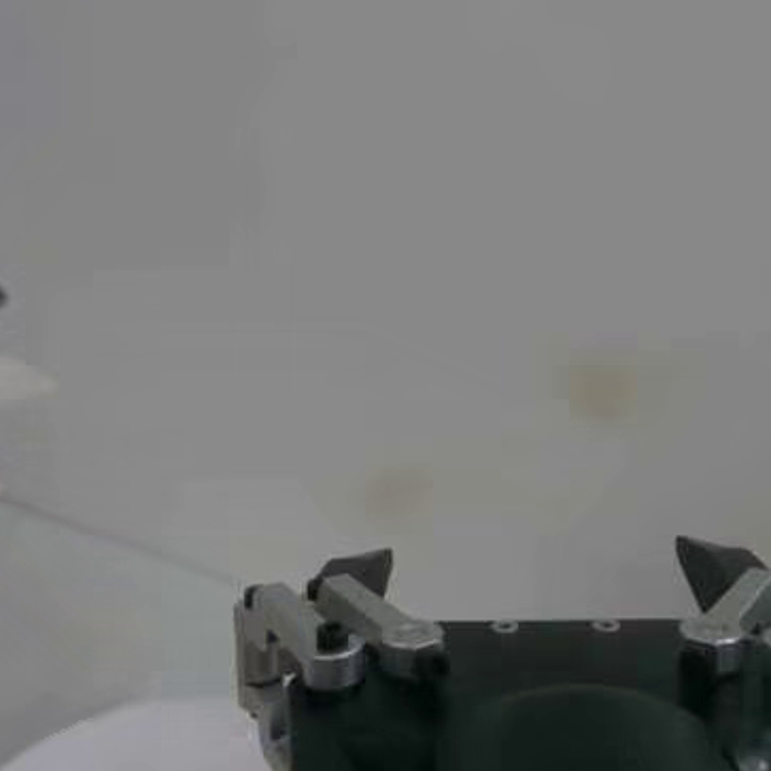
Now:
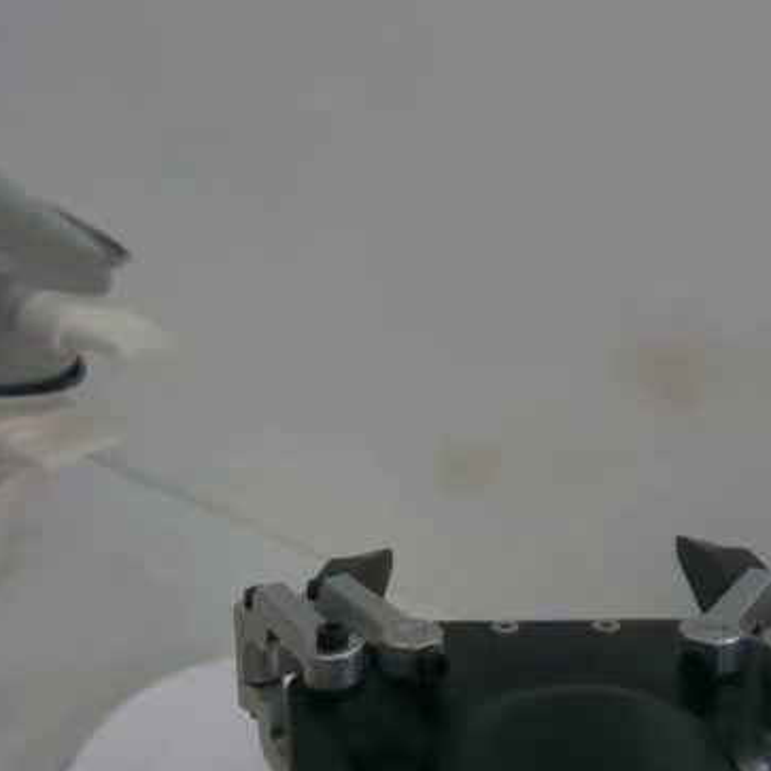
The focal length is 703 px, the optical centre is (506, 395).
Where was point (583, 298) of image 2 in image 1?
[503, 317]
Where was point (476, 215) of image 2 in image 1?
[392, 239]
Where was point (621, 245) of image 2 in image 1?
[538, 263]
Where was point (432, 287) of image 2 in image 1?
[350, 313]
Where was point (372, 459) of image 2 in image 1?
[298, 488]
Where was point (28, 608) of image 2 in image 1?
out of view
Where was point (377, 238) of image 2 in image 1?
[292, 266]
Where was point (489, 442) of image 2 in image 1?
[416, 465]
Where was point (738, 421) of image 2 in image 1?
[663, 432]
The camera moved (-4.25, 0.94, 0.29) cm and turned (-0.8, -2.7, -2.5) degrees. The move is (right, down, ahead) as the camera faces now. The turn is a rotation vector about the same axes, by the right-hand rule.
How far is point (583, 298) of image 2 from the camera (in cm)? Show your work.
In image 1: (503, 317)
Lens distortion: small
With the camera's turn undone = (503, 317) rotated by (0.8, 2.7, 2.5) degrees = (540, 308)
Shift in x = 540 - 583 = -43 px
Pixels from centre = 540 - 506 = 34 px
Depth = (focal length × move right - pixels from centre × move ahead) / shift = (703 × (-4.25) - 34 × 0.29) / (-43) = (-2987.75 - 9.86) / (-43) = -2997.61 / (-43) = 69.7 cm
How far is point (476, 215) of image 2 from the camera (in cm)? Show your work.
In image 1: (392, 239)
Lens distortion: small
With the camera's turn undone = (392, 239) rotated by (0.8, 2.7, 2.5) degrees = (433, 226)
Shift in x = 433 - 476 = -43 px
Pixels from centre = 433 - 506 = -73 px
Depth = (focal length × move right - pixels from centre × move ahead) / shift = (703 × (-4.25) - (-73) × 0.29) / (-43) = (-2987.75 - (-21.17)) / (-43) = -2966.58 / (-43) = 69.0 cm
